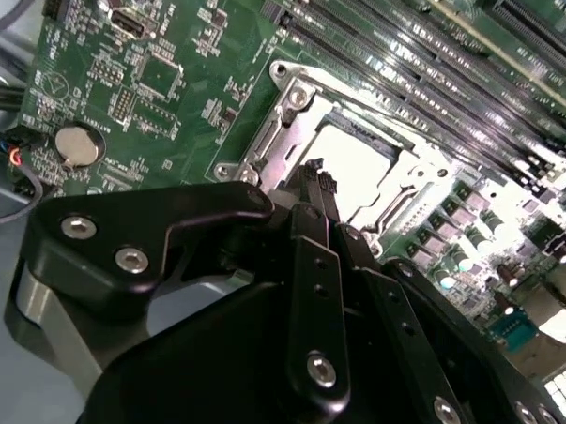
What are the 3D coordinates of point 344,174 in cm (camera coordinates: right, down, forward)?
(2.9, -1.8, 17.8)

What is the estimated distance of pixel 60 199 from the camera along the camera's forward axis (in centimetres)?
7.7

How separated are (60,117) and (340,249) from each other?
5.76 inches

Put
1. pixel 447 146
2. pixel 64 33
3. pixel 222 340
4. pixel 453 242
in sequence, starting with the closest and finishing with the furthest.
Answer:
pixel 222 340
pixel 64 33
pixel 447 146
pixel 453 242

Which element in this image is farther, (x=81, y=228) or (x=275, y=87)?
(x=275, y=87)

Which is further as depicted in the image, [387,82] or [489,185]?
[489,185]

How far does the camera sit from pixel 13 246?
167 mm

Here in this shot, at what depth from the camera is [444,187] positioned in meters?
0.19

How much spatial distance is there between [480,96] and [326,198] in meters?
0.09

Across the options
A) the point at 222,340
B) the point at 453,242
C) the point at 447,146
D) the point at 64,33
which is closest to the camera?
the point at 222,340

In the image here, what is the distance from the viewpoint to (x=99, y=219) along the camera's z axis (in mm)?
77

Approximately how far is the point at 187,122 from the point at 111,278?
12.1 cm

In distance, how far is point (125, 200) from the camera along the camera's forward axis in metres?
0.09

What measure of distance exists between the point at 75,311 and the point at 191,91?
123mm

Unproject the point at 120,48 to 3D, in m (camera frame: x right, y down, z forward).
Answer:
(-0.070, -0.071, 0.158)

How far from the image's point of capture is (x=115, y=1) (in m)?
0.14

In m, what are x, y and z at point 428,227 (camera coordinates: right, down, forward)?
(0.079, 0.008, 0.201)

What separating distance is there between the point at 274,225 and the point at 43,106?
13.4cm

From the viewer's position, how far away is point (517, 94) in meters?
0.16

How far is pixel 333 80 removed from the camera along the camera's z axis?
16.2 cm

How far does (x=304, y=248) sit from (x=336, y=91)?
92mm

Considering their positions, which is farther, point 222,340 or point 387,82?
point 387,82

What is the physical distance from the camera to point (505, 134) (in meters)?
0.17
